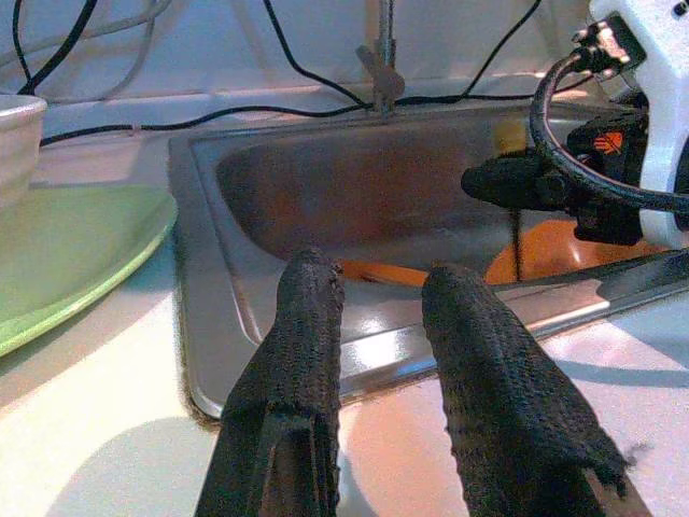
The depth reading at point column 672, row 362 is 149 millimetres.
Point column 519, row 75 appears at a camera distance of 643 millimetres.
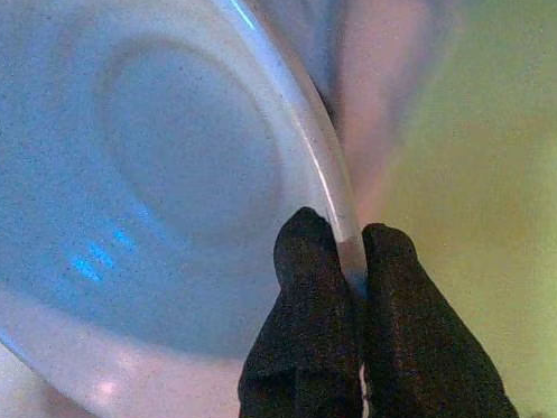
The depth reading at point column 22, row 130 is 162 millimetres.
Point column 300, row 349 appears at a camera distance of 62 millimetres.
